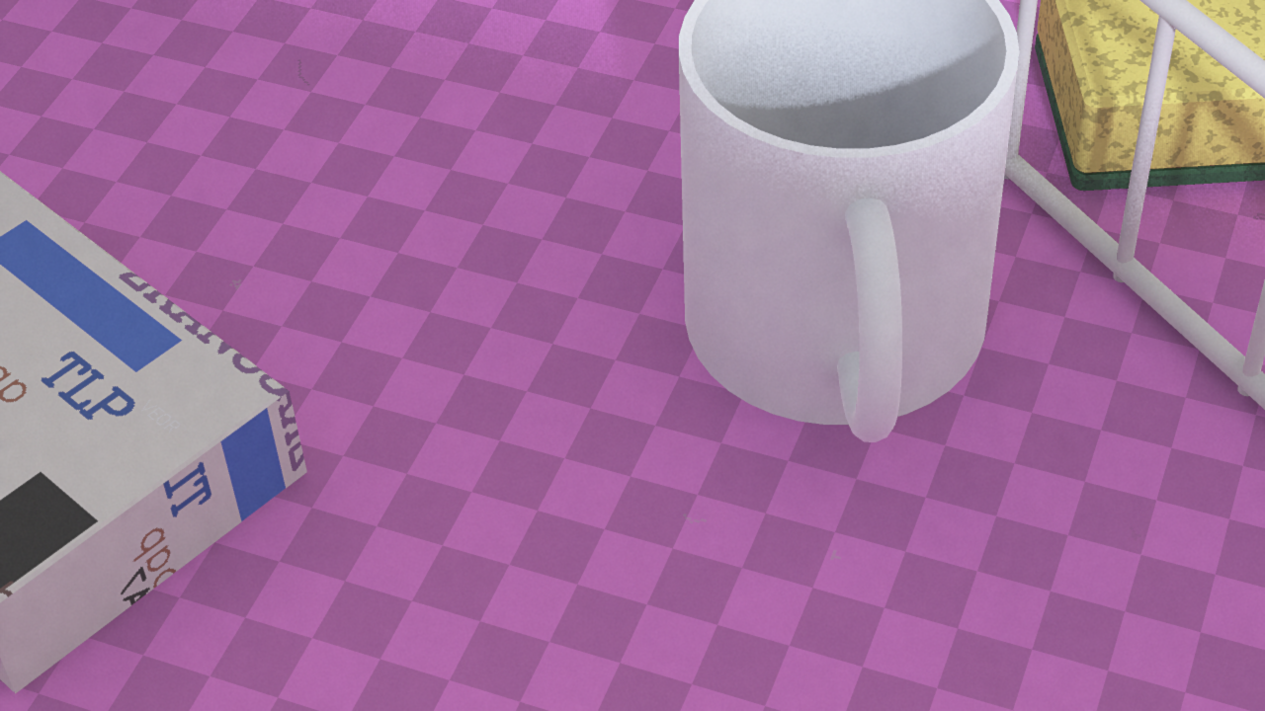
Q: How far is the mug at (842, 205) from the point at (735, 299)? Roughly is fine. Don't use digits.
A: two inches
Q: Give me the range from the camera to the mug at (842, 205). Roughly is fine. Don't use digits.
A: twenty inches
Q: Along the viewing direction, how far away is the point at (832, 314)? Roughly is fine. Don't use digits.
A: twenty-one inches
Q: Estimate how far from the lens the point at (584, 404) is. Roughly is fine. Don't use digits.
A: twenty-three inches
